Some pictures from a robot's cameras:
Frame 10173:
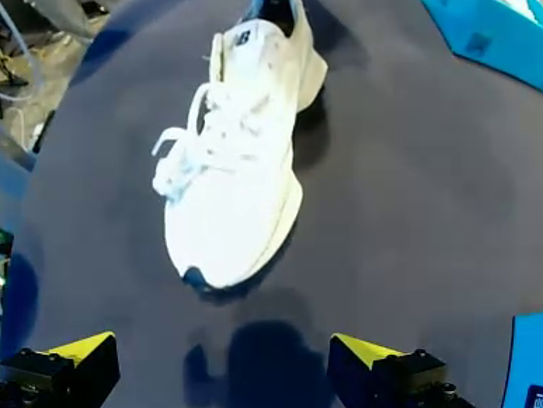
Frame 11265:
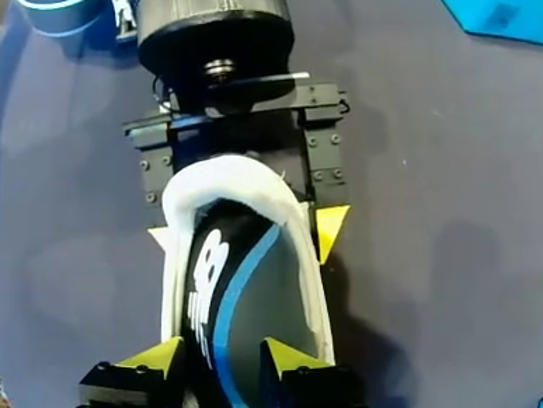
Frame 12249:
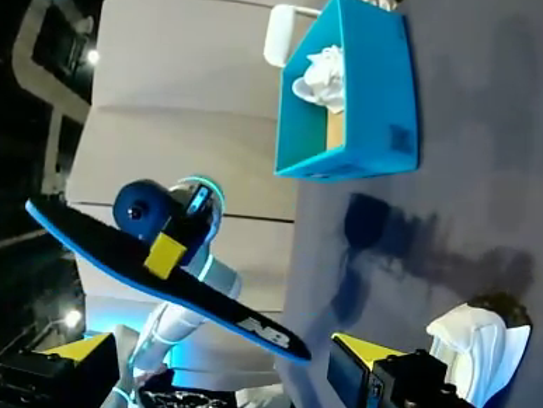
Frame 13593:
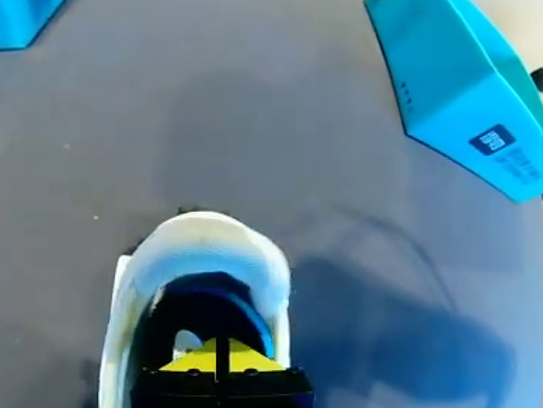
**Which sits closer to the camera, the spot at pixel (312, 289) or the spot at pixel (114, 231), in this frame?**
The spot at pixel (114, 231)

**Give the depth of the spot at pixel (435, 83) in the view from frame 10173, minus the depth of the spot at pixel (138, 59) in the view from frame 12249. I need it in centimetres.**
-125.9 cm

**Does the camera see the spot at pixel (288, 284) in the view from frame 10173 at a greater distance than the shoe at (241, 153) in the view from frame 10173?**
Yes

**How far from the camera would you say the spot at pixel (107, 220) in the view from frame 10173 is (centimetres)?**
29.3 cm

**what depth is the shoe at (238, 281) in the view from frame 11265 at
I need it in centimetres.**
11.4 cm

